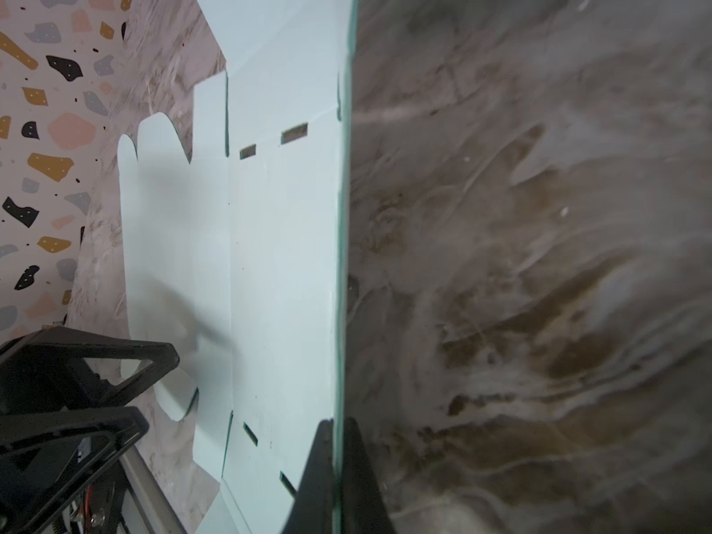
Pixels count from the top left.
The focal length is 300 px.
Q1. Find the real distance, not the image one, between point (467, 96) and point (138, 448).
A1. 35.6 centimetres

Q2. What is the true 3D distance from point (552, 196) to point (451, 370)?
A2. 6.9 centimetres

Q3. In this picture, how far from the camera is point (451, 370)?
A3. 12.0 centimetres

Q4. Along the viewing direction, how far away is point (467, 96)?
A4. 12.9 centimetres

Q5. What's the range from the camera to point (552, 196)?
A5. 10.8 centimetres

Q6. Does the camera see point (210, 462) from a shorter distance than point (628, 479)? Write 1 for yes and 0 for no.
A6. 0

